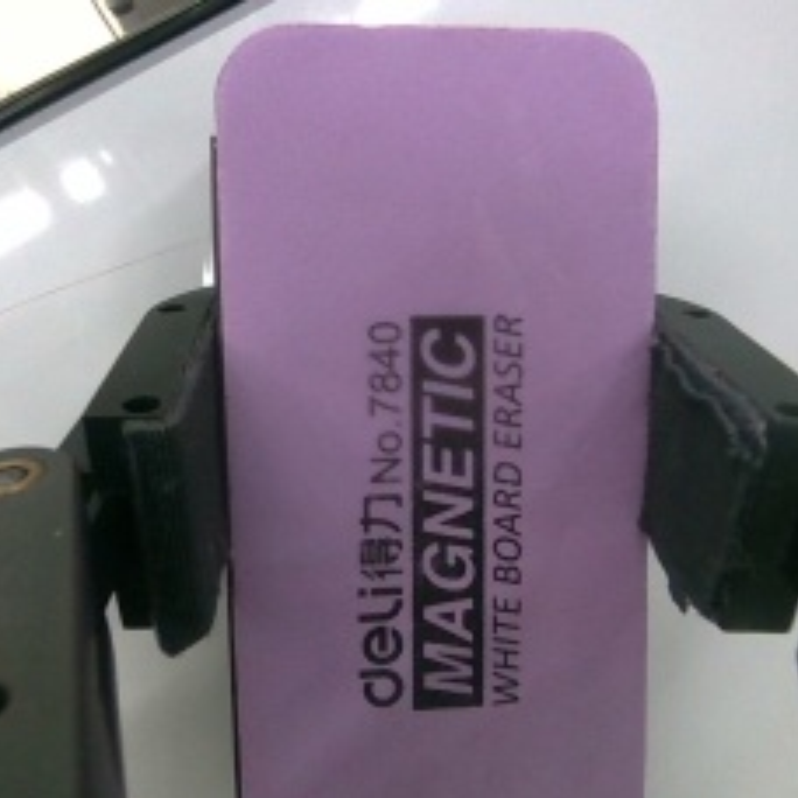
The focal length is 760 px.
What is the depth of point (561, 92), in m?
0.099
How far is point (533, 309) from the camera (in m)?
0.101
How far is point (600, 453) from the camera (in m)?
0.104
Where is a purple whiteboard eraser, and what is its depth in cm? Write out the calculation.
Pixel: (435, 152)
Edges: (229, 434), (645, 434)
Size in the image = 645 − 229 = 416 px
Real size ≈ 5.6 cm
Distance = focal length × real size / size in the image = 760 × 5.6 / 416 = 10.2 cm
